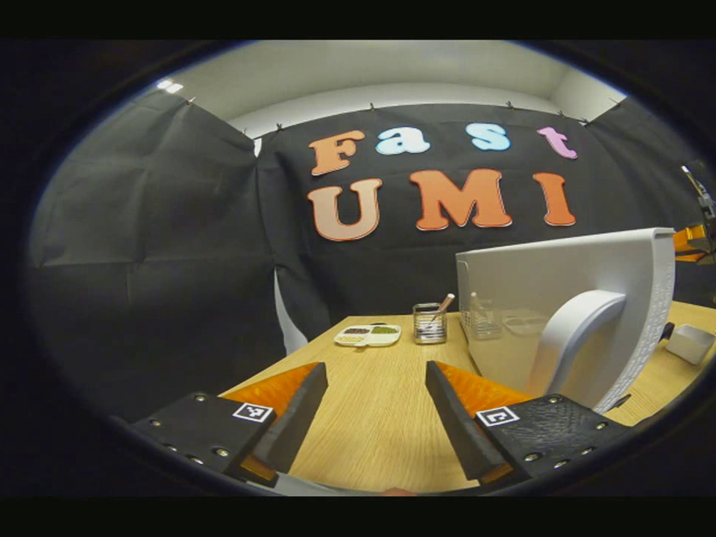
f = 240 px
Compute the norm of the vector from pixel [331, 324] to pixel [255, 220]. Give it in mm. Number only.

658

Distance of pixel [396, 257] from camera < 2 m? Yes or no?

Yes.

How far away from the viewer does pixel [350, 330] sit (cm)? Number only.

66

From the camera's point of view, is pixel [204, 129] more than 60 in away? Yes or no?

No.

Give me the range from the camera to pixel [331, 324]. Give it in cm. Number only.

104

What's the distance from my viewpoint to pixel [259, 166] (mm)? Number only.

1077

